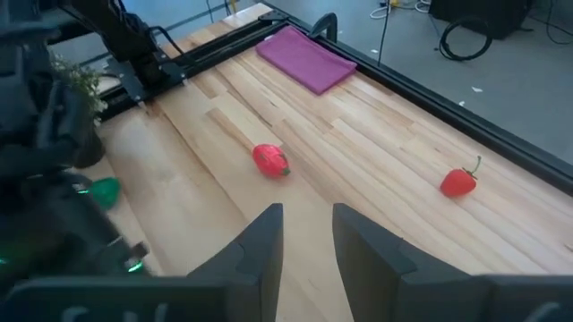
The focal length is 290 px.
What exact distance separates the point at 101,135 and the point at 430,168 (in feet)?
2.05

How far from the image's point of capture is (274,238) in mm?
76

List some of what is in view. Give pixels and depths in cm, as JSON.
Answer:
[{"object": "small red pepper", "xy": [457, 182], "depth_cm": 42.5}]

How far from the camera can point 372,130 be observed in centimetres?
53.5

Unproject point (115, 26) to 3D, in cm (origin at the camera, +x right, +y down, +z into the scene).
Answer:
(-28.4, -22.8, 48.2)

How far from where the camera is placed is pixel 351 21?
2.36m

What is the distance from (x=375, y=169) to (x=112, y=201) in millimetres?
437

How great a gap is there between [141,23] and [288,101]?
31.3 centimetres

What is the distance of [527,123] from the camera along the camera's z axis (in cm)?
159.4

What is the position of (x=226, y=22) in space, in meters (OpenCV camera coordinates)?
(-0.162, -0.388, 0.802)

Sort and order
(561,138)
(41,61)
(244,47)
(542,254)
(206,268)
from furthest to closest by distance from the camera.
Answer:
(561,138), (244,47), (542,254), (41,61), (206,268)

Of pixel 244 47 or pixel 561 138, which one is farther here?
pixel 561 138

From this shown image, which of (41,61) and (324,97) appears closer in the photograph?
(41,61)

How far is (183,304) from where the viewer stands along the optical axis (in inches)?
1.39

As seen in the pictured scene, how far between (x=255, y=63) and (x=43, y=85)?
1.767 ft

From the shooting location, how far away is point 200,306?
0.04 m

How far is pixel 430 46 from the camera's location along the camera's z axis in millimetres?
2091

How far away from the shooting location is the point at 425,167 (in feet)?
1.56
